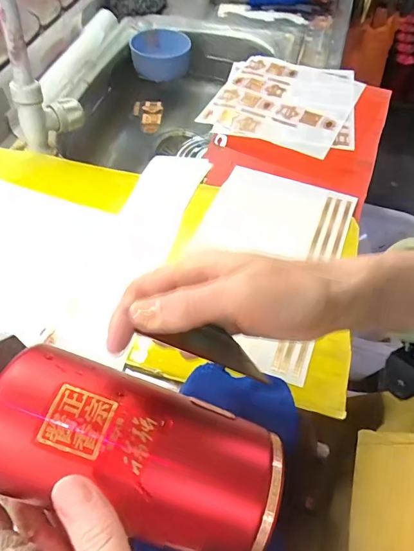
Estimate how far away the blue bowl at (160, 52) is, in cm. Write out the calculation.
Edges: (129, 46), (191, 46)
True size ≈ 11.8 cm
Size in the image = 191 - 129 = 62 px
Focal length ≈ 390 px
Distance = focal length * true size / size in the image = 390 * 11.8 / 62 = 74.2 cm
